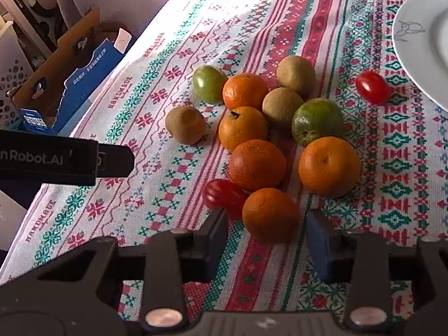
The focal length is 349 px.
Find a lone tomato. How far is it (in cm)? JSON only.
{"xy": [372, 87], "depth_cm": 21.9}
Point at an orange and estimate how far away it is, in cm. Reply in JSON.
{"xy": [270, 215], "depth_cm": 15.2}
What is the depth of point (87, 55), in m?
0.595
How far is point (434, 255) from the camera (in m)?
0.075
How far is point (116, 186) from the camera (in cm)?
23.6
